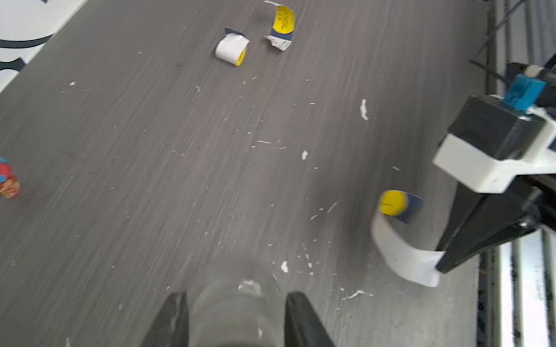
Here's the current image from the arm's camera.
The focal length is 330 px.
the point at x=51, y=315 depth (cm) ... 35
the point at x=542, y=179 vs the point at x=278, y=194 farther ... point at x=278, y=194
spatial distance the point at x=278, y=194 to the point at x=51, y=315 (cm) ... 29
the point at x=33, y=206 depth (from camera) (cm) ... 40
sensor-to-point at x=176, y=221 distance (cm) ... 40
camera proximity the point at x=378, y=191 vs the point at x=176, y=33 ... point at x=378, y=191
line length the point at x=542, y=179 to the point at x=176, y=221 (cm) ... 34
